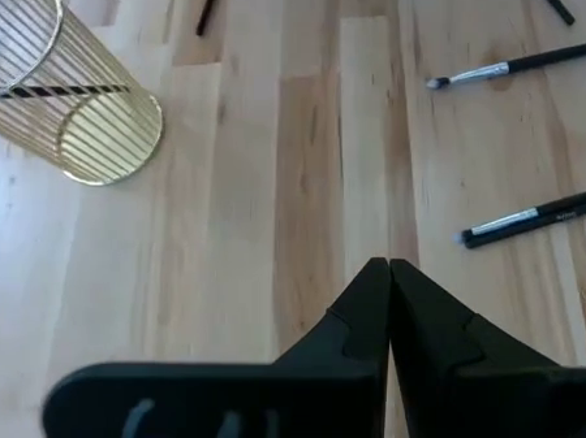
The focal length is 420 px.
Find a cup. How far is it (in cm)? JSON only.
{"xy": [47, 79], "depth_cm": 20.5}
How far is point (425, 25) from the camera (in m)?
0.304
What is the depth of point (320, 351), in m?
0.060
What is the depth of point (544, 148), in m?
0.265
